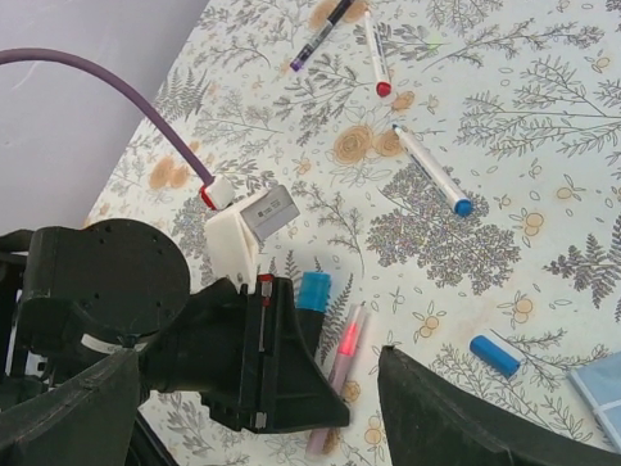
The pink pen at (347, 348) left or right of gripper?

right

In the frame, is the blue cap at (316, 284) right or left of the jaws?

right

